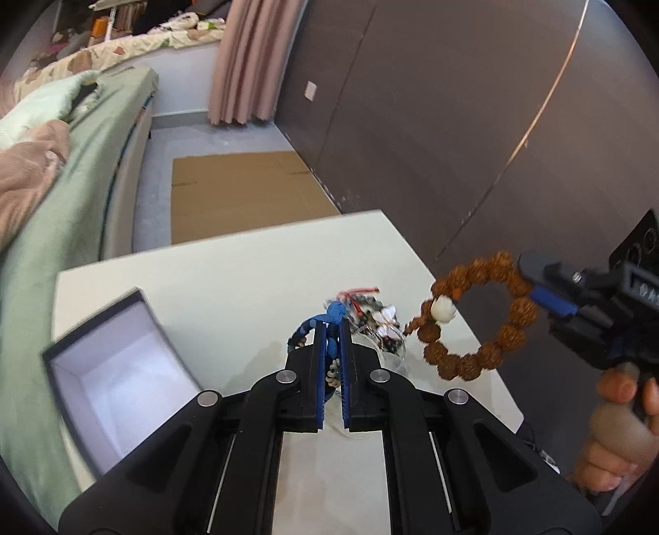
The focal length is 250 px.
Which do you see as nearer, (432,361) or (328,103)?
(432,361)

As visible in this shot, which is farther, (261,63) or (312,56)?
(261,63)

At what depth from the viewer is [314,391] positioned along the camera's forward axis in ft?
0.243

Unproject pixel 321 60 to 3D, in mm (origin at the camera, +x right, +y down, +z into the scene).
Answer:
(-43, -1011, 954)

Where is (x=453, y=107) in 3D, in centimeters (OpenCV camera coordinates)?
(33.9, -43.0, 53.4)

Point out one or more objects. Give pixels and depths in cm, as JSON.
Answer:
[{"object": "white table", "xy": [231, 288], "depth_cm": 22.9}, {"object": "white butterfly pendant", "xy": [377, 319], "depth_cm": 24.3}]

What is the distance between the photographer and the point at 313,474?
0.477ft

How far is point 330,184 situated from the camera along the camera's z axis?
3.664 ft

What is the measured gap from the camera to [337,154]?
101.9 centimetres

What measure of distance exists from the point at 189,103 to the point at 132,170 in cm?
90.1

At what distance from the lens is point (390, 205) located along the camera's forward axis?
2.734 feet

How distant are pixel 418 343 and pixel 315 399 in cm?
20.7

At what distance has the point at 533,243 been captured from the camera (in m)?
0.446

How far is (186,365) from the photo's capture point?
17.0cm

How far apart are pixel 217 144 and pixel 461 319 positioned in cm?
141.9

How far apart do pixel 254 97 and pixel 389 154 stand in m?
1.054

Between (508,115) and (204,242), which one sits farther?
(508,115)

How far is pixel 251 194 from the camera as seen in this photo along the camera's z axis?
39.71 inches
